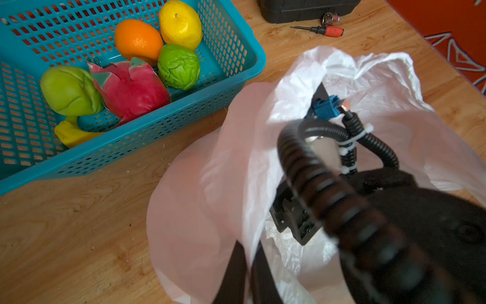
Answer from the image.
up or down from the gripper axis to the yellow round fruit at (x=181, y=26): up
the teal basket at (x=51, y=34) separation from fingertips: 0.436 m
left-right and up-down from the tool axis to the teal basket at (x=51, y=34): left by 0.320 m, up by 0.116 m
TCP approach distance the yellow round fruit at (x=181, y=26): 0.294 m
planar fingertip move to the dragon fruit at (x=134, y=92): left by 0.146 m, up by 0.046 m
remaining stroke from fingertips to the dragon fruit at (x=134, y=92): 0.171 m
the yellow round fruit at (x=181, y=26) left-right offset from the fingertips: left by 0.111 m
